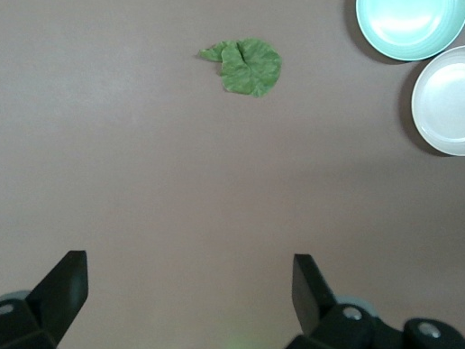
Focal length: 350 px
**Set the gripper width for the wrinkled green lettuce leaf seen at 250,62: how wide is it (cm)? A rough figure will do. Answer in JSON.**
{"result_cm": 10}

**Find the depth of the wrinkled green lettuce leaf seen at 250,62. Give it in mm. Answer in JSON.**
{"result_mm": 638}

